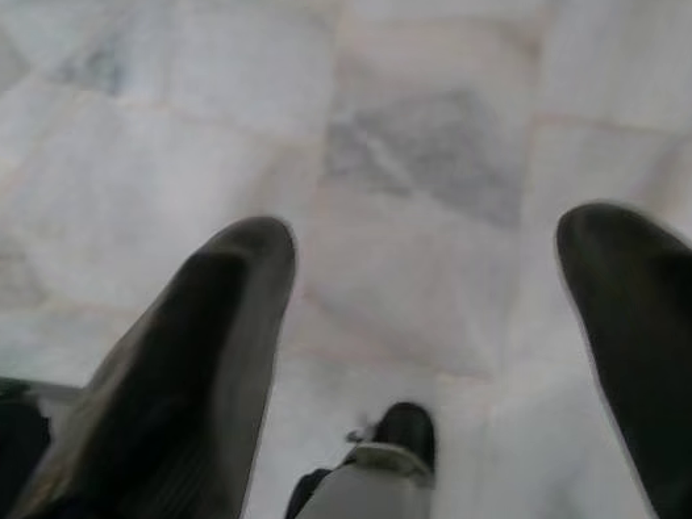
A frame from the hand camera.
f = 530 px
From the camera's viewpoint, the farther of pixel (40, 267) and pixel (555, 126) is pixel (40, 267).
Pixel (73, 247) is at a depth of 74.2 centimeters.
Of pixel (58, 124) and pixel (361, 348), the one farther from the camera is pixel (58, 124).
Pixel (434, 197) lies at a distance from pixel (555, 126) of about 16.9 centimeters.
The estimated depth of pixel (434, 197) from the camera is 65.2 centimeters.
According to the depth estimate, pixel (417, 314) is 65.0 centimeters from the camera.
